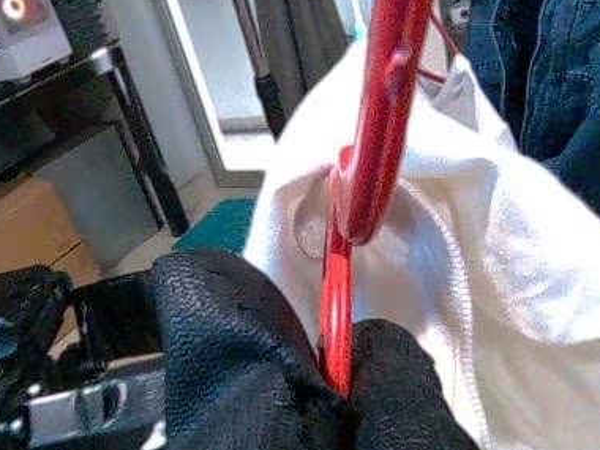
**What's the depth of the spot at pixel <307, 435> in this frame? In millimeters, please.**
Somewhere near 64 mm.

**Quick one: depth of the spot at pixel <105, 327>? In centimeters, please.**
It's roughly 18.6 cm from the lens.

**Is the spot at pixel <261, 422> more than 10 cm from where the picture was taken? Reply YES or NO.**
NO

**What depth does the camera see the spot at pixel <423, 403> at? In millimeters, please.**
That's 73 mm.

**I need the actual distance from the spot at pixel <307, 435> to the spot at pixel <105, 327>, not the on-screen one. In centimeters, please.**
Estimated: 13.6 cm.

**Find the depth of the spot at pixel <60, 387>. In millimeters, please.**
Close to 154 mm.

